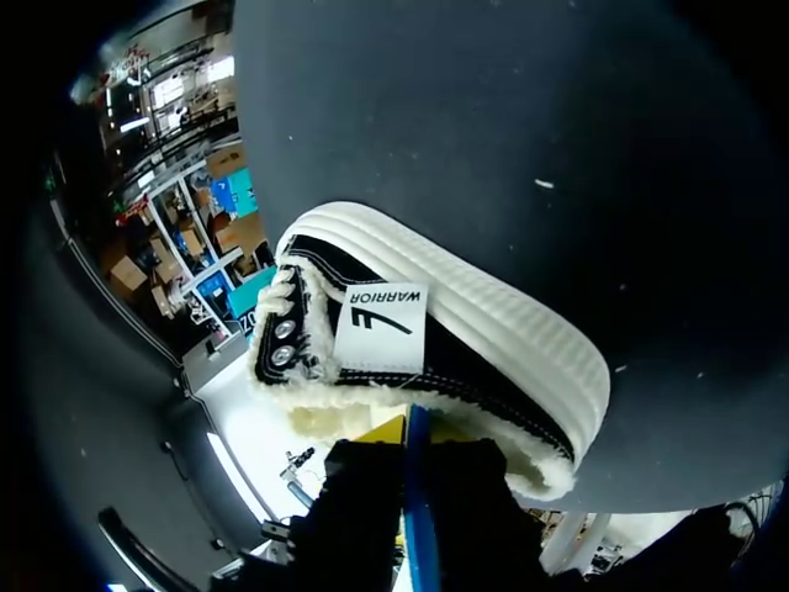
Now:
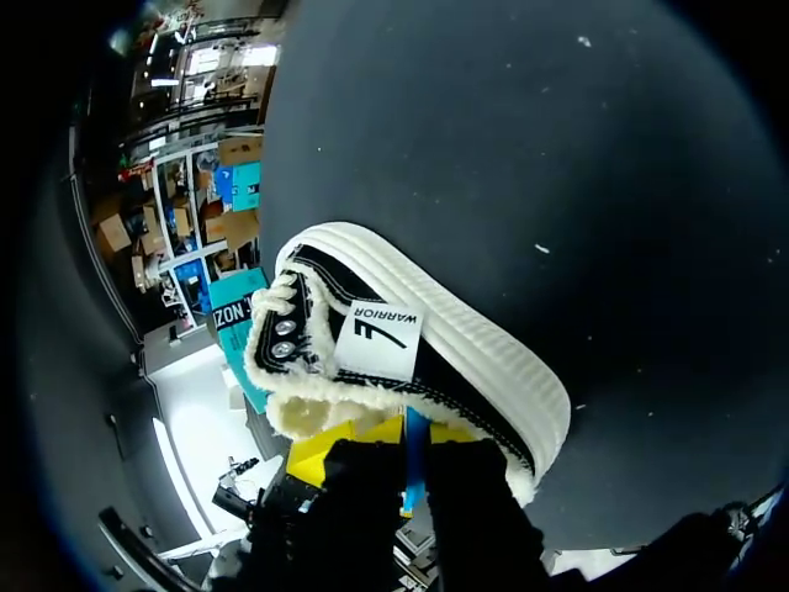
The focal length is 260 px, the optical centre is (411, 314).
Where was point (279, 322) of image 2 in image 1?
[278, 324]
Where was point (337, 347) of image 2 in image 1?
[336, 344]
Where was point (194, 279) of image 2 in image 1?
[218, 291]
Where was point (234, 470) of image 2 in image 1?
[293, 464]
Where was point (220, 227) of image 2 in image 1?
[231, 236]
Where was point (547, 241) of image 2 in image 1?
[548, 173]
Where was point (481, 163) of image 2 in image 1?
[452, 103]
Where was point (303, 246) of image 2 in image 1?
[297, 236]
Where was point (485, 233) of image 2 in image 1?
[476, 181]
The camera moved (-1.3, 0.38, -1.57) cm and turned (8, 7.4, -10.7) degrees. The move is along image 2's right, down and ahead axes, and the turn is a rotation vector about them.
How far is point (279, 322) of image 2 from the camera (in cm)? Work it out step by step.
Match in image 1: (278, 324)
Lens distortion: too large to triangulate
Estimated depth ≈ 12.3 cm
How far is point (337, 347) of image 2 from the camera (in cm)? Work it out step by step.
Match in image 1: (336, 344)
Lens distortion: small
Without the rotation = (336, 344) rotated by (-8, -7.4, 10.7) degrees = (288, 365)
Shift in x = 288 - 337 = -49 px
Pixels from centre = 288 - 411 = -123 px
Depth = (focal length · move right - pixels from centre · move ahead) / shift = (260 · (-1.3) - (-123) · (-1.57)) / (-49) = (-338 - 193.11) / (-49) = -531.11 / (-49) = 10.8 cm
